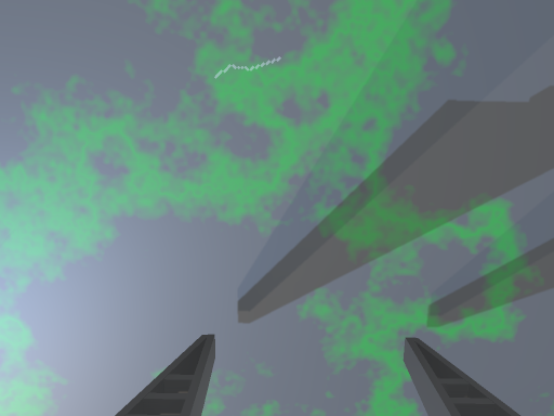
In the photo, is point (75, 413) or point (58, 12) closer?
point (58, 12)

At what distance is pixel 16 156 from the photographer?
0.134 m

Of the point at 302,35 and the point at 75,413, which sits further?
the point at 75,413

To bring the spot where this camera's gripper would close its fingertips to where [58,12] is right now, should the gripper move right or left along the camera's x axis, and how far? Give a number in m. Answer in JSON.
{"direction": "left", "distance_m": 0.071}

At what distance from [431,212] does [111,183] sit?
9.7 centimetres

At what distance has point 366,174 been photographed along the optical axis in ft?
0.439

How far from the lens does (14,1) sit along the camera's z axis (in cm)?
12.4

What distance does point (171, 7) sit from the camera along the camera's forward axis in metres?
0.124

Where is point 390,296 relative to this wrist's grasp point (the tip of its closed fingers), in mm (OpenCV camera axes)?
(26, -14, 7)

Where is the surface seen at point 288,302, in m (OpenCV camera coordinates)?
(0.004, 0.030, 0.144)

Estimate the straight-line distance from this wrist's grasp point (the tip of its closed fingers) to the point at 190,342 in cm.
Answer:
4.0

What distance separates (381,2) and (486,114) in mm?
44

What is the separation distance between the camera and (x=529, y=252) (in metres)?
0.139

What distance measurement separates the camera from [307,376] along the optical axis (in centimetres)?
15.0

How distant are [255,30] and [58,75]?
58 mm

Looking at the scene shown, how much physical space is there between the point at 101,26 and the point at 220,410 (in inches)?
5.00

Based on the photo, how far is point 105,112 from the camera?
0.131 meters

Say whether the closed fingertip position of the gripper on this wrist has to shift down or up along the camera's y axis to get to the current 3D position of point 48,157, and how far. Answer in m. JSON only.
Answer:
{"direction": "up", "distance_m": 0.057}

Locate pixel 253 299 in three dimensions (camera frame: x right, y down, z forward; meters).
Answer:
(-0.007, 0.029, 0.144)

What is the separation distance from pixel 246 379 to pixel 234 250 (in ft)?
0.150

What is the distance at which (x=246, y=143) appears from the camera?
0.132m

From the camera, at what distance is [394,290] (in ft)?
0.468

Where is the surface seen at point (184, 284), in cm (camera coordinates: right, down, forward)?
(-3.0, 2.4, 14.3)

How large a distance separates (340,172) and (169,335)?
3.02 inches
